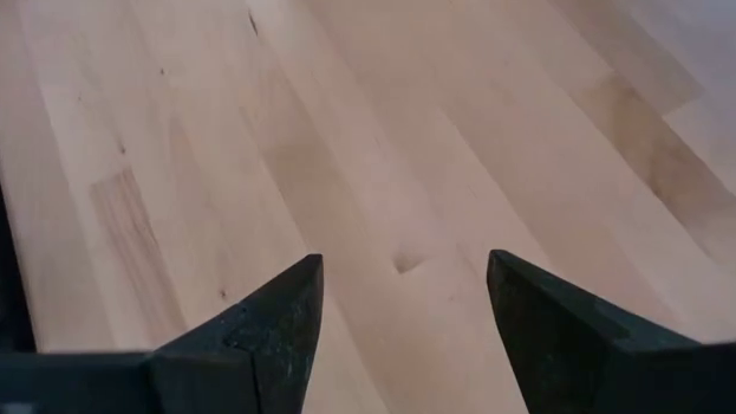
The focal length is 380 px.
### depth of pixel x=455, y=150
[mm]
That's 288 mm.

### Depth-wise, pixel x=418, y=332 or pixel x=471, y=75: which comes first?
It's pixel x=418, y=332.

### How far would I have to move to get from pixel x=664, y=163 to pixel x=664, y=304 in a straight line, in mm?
About 104 mm, straight-line.

